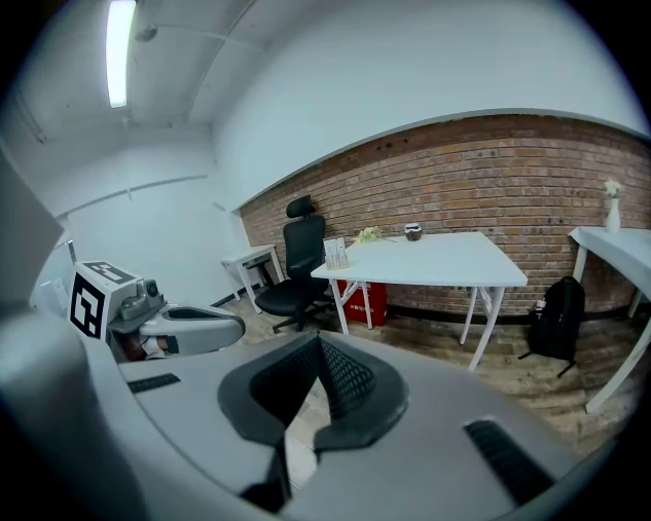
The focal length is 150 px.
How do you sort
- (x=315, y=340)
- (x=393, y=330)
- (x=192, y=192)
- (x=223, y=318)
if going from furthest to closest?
1. (x=192, y=192)
2. (x=393, y=330)
3. (x=223, y=318)
4. (x=315, y=340)

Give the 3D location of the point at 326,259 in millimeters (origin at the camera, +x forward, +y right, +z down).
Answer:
(702, 5, -5)

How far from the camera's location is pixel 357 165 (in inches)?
41.96

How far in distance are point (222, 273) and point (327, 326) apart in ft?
6.25

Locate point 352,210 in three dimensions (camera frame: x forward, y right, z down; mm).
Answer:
(1229, 219, -412)

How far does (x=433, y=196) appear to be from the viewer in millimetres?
851

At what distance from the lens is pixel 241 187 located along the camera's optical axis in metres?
1.82

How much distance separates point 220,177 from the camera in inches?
82.09

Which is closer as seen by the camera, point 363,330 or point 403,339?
point 403,339

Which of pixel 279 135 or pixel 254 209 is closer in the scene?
pixel 279 135

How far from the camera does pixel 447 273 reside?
421 millimetres

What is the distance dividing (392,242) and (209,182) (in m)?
2.77

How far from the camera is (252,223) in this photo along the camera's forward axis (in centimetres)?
222.1

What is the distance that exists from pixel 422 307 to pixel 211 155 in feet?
11.67

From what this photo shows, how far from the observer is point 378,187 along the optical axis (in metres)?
1.04

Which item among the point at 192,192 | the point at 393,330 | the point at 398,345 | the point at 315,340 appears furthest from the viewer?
the point at 192,192

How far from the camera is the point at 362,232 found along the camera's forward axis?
3.559 ft

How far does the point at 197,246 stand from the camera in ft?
6.34

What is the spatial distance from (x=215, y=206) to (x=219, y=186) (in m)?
0.35

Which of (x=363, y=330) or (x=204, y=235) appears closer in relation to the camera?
(x=363, y=330)

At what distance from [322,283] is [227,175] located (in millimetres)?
2159

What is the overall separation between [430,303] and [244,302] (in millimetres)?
2369

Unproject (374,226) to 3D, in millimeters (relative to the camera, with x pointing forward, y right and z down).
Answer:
(1170, 385, -264)
